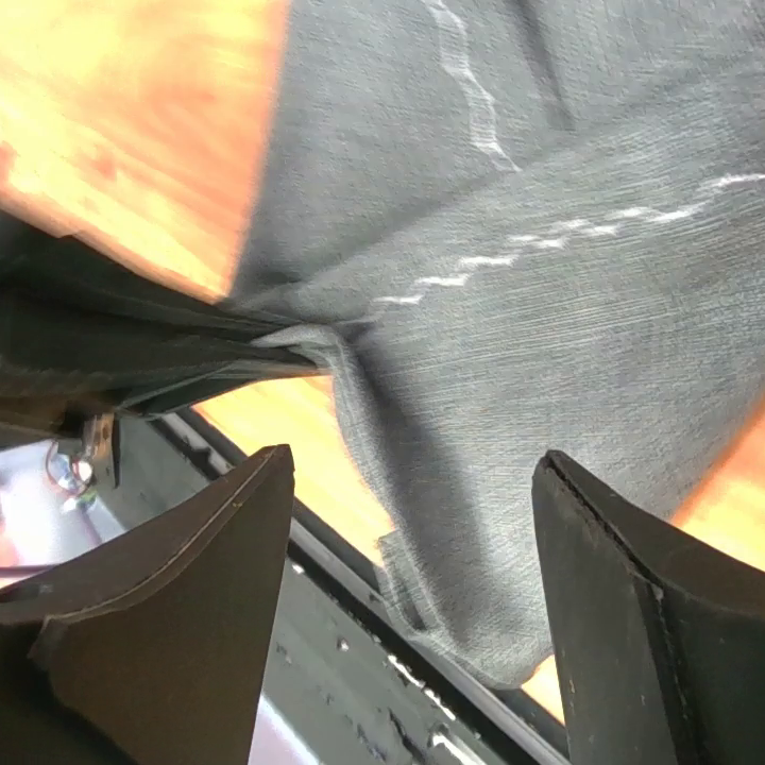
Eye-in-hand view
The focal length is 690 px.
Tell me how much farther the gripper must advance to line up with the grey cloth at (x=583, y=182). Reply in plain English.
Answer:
0.076 meters from the fingertips.
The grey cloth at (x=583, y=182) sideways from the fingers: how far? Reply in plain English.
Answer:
Roughly 0.046 meters right for the grey cloth at (x=583, y=182).
